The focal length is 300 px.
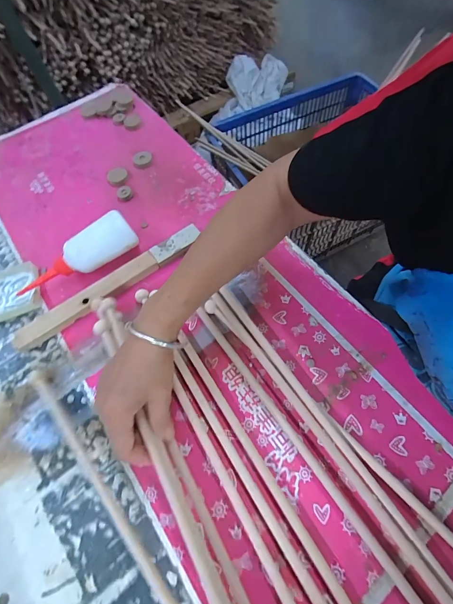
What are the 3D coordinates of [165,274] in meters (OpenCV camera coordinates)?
(-0.090, -0.047, 0.467)

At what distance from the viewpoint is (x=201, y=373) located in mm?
408

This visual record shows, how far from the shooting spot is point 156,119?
1.989 feet

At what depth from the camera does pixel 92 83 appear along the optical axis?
1149 mm

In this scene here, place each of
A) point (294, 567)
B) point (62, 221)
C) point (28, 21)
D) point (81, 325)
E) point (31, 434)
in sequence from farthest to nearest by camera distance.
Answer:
point (28, 21)
point (62, 221)
point (81, 325)
point (31, 434)
point (294, 567)

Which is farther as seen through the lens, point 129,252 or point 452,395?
point 129,252

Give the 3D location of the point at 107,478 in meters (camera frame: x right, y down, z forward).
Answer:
(-0.131, 0.194, 0.378)

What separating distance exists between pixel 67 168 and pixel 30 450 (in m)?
0.463

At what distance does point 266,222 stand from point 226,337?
0.173 meters

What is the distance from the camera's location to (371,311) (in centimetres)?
41.3

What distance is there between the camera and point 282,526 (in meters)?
0.343

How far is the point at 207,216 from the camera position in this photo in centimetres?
49.7

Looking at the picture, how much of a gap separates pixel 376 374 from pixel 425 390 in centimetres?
5.8

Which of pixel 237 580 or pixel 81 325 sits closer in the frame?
pixel 237 580

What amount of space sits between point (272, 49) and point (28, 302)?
177.3 centimetres

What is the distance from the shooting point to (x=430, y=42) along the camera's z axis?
4.745ft

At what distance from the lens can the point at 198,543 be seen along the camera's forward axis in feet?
1.071

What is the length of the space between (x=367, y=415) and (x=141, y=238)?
1.353ft

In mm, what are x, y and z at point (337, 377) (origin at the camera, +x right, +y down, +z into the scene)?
(143, 92, 391)

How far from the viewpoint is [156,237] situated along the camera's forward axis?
0.502 meters

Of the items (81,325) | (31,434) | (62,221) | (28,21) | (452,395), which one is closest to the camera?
(452,395)

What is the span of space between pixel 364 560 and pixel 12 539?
1.198ft

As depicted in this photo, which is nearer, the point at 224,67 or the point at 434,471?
the point at 434,471
